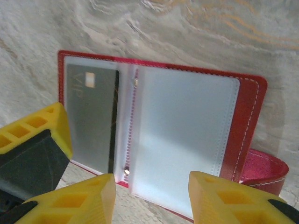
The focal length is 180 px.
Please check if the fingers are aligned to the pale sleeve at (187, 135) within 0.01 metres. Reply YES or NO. NO.
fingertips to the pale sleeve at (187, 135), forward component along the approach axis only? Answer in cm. Roughly 3.5 centimetres.
